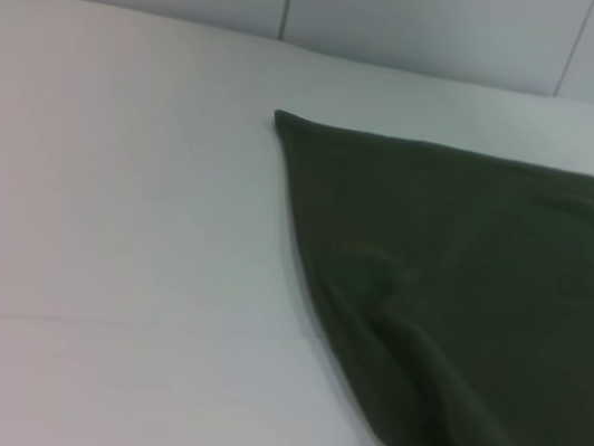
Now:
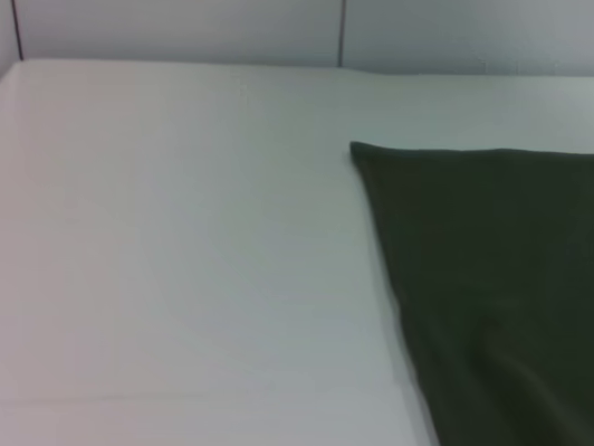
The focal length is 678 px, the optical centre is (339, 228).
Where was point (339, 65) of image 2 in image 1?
[279, 38]
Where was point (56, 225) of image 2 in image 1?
out of view
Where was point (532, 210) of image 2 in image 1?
[444, 200]
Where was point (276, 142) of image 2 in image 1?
[199, 98]
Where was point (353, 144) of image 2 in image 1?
[278, 113]
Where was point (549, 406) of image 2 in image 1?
[429, 377]
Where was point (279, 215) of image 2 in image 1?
[189, 165]
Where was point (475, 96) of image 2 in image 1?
[408, 91]
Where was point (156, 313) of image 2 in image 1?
[35, 239]
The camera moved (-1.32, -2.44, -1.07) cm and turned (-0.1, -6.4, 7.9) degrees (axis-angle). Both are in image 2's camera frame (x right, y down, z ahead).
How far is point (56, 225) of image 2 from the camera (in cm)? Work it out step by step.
In image 1: out of view, so can't triangulate
Estimated depth ≈ 47.4 cm
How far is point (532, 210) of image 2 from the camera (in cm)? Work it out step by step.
In image 1: (444, 200)
Lens distortion: small
Corrected for the turn = (444, 200) rotated by (0.1, 6.4, -7.9) degrees = (518, 178)
Shift in y = 178 - 210 = -32 px
Pixels from centre = 178 - 228 = -50 px
Depth = (focal length · move down - pixels from centre · move ahead) / shift = (678 · (-2.44) - (-50) · (-1.07)) / (-32) = (-1654.32 - 53.5) / (-32) = -1707.82 / (-32) = 53.4 cm
